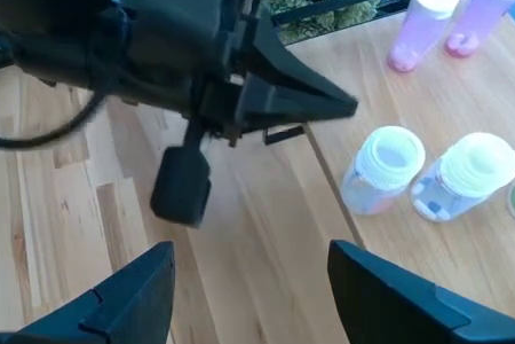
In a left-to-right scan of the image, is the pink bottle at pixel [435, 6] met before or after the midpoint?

after

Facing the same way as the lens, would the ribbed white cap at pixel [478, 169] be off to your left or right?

right

